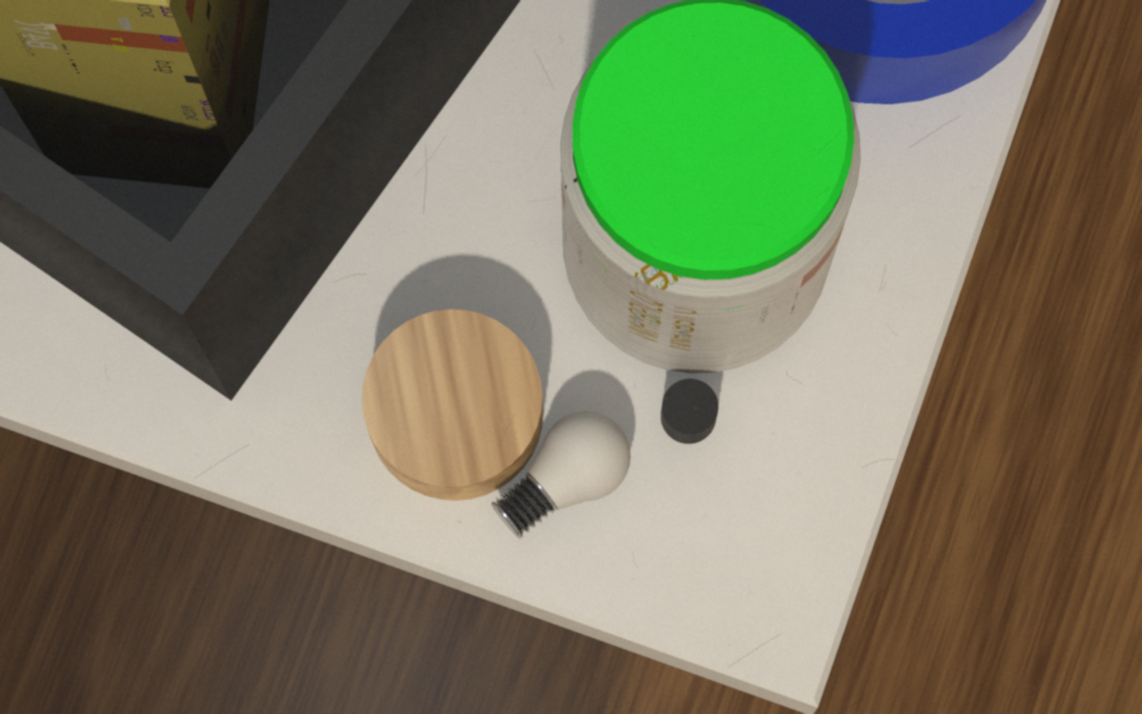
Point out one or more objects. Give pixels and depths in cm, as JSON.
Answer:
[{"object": "jar", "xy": [706, 184], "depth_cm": 84.1}, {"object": "cap", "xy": [689, 410], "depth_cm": 94.3}]

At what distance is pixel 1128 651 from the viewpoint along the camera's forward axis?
183.6 cm

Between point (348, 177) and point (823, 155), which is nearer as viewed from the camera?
point (823, 155)

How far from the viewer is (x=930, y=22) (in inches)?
36.74

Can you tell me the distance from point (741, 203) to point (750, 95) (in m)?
0.029

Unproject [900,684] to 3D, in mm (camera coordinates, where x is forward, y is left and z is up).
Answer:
(1833, -184, -183)

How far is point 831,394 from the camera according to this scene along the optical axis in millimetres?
961

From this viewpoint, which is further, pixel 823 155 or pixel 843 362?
pixel 843 362

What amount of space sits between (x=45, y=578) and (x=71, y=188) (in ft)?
3.359

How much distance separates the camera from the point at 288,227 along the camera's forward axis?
89.1 centimetres

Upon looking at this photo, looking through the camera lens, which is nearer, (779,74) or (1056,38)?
(779,74)

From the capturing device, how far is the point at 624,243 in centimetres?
84.5

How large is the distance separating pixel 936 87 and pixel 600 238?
0.514ft

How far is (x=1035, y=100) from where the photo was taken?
190.0 centimetres

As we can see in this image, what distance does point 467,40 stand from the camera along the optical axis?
0.951 metres

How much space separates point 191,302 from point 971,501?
1.064 m

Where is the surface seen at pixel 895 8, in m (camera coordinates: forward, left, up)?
(0.934, -0.092, 0.099)

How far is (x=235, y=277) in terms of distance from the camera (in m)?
0.871
